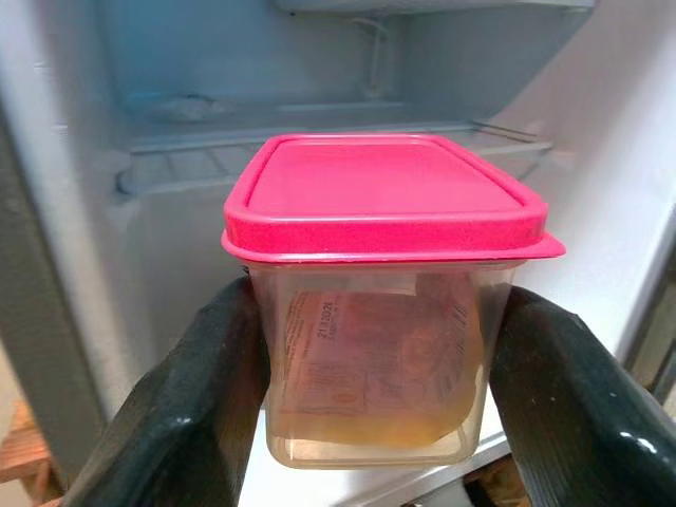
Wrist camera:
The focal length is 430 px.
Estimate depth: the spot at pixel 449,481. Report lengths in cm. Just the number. 31.9
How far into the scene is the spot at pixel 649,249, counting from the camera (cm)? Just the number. 33.0
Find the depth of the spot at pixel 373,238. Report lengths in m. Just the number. 0.073
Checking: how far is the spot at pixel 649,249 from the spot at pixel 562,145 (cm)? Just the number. 11.1
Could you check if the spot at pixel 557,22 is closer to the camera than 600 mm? Yep
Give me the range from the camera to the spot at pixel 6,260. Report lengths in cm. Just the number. 13.7
